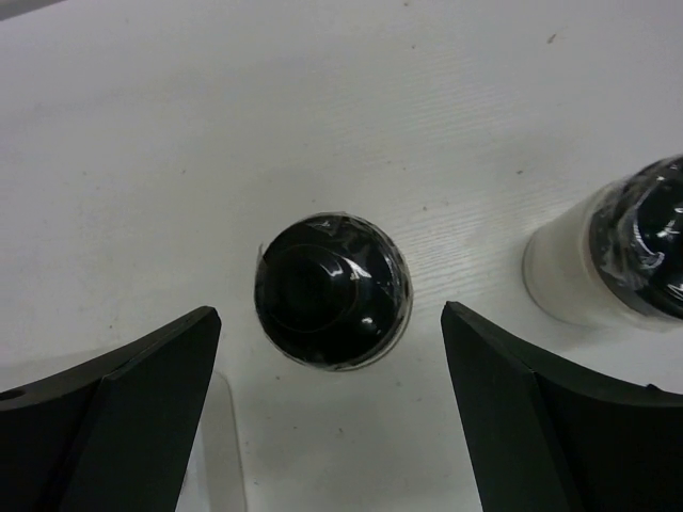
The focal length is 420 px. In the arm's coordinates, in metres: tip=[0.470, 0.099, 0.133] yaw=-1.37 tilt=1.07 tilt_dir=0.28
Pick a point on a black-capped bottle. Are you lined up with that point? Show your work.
Black-capped bottle: at (333, 290)
Going straight down, the gripper lands at: (329, 314)
Error right in the image: about 0.006 m
Error up in the image: about 0.006 m
Image right, in the arm's axes = (cos(yaw), sin(yaw)) = (cos(-1.37), sin(-1.37)) = (0.199, -0.980)
Image up, in the arm's axes = (-sin(yaw), cos(yaw)) = (0.980, 0.199)
Move = error right * image right + error up * image up = 0.006 * (0.199, -0.980) + 0.006 * (0.980, 0.199) = (0.007, -0.005) m
Goal = tip + move = (0.470, 0.099) + (0.007, -0.005) = (0.477, 0.094) m
Length of the move = sqrt(0.007^2 + (-0.005)^2) = 0.009 m
Lined up (within 0.02 m)? 0.009 < 0.02, so yes
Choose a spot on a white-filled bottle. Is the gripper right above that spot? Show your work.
White-filled bottle: at (613, 256)
Going straight down, the gripper lands at: (329, 314)
Error right in the image: about 0.100 m
Error up in the image: about 0.019 m
Image right, in the arm's axes = (cos(yaw), sin(yaw)) = (cos(-1.37), sin(-1.37)) = (0.199, -0.980)
Image up, in the arm's axes = (-sin(yaw), cos(yaw)) = (0.980, 0.199)
Move = error right * image right + error up * image up = 0.100 * (0.199, -0.980) + 0.019 * (0.980, 0.199) = (0.039, -0.094) m
Goal = tip + move = (0.470, 0.099) + (0.039, -0.094) = (0.509, 0.005) m
Length of the move = sqrt(0.039^2 + (-0.094)^2) = 0.102 m
Lined up (within 0.02 m)? 0.102 >= 0.02, so no
